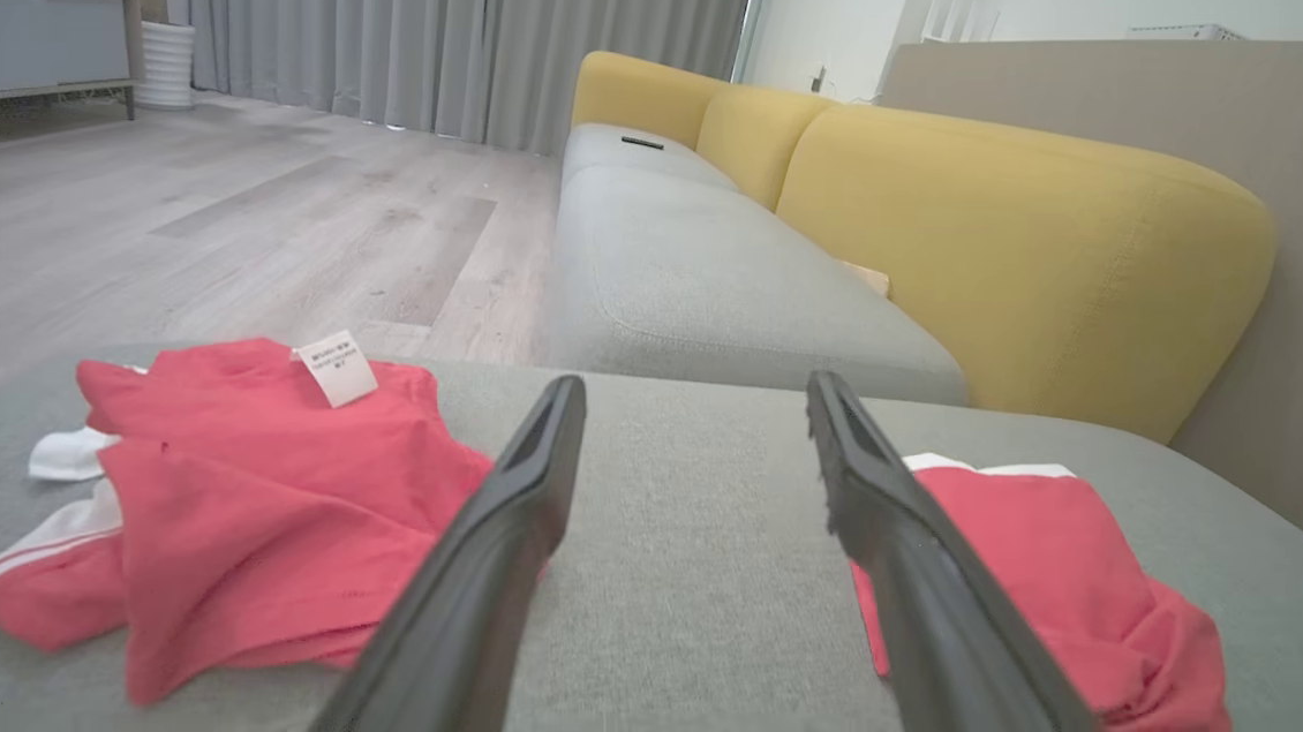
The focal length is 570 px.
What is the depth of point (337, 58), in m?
3.128
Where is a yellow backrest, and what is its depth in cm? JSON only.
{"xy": [1075, 251], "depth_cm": 72.9}
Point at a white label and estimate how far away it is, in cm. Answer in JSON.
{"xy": [337, 361], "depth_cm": 27.8}
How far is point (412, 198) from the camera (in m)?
2.076
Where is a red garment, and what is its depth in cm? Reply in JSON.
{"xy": [291, 497], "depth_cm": 21.0}
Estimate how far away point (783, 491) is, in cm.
35.6
